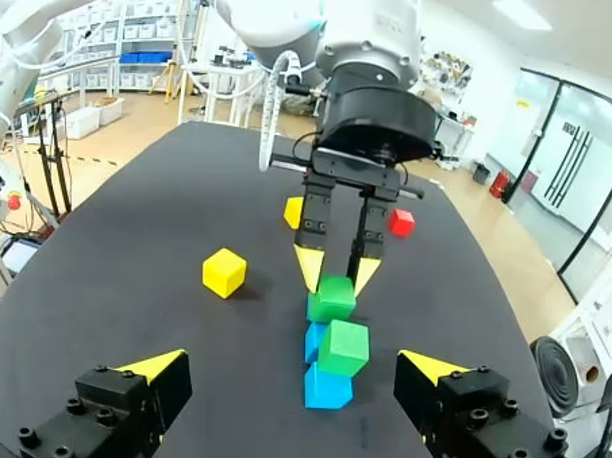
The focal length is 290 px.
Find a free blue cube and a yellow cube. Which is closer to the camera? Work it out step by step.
Free blue cube: at (326, 389), depth ≈ 19.3 cm
Yellow cube: at (223, 270), depth ≈ 25.4 cm
Depths: 19.3 < 25.4
Closer to the camera: free blue cube
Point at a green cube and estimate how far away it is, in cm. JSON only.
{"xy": [343, 351], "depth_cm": 18.7}
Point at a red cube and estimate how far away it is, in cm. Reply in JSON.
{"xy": [400, 218], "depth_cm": 42.4}
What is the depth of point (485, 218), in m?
2.796
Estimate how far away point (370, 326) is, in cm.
28.8
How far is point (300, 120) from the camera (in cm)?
355.2
